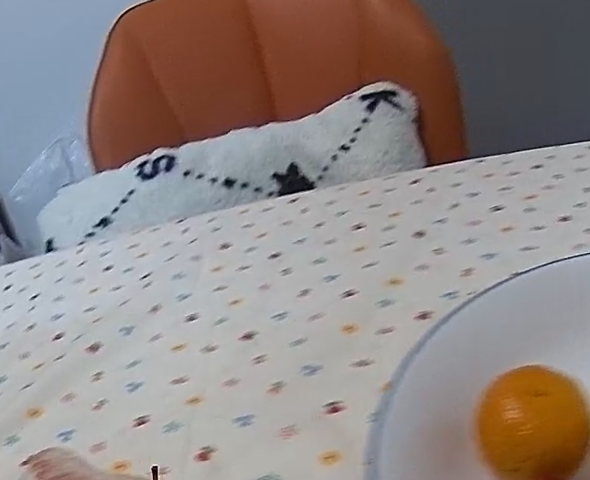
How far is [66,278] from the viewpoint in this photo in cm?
46.8

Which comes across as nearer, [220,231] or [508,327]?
[508,327]

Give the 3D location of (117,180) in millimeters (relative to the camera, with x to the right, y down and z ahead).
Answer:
(-211, -74, 805)

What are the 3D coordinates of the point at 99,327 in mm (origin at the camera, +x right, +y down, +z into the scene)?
(-114, 50, 384)

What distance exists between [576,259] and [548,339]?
3.7cm

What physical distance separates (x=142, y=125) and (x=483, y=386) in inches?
28.05

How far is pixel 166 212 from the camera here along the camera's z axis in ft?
2.56

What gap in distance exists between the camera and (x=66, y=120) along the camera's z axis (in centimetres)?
190.1

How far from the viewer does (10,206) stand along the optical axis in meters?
2.00

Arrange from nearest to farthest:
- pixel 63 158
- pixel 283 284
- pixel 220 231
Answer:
pixel 283 284 < pixel 220 231 < pixel 63 158

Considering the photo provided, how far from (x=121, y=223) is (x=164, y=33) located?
291 mm

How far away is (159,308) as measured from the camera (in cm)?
39.3

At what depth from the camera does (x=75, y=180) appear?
1710 mm

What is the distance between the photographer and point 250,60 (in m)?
0.92

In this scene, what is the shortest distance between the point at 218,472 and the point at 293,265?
0.17 meters

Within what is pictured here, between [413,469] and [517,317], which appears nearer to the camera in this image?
[413,469]

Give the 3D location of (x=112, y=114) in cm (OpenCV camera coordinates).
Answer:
(-22.9, -16.6, 85.1)

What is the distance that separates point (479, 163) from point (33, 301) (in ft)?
1.10

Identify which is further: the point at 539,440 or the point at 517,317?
the point at 517,317

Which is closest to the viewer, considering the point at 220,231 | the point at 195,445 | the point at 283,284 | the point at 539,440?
the point at 539,440

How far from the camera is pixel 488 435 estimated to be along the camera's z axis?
0.659 feet

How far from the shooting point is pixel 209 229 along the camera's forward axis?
0.48 m

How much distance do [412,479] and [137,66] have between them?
31.04 inches
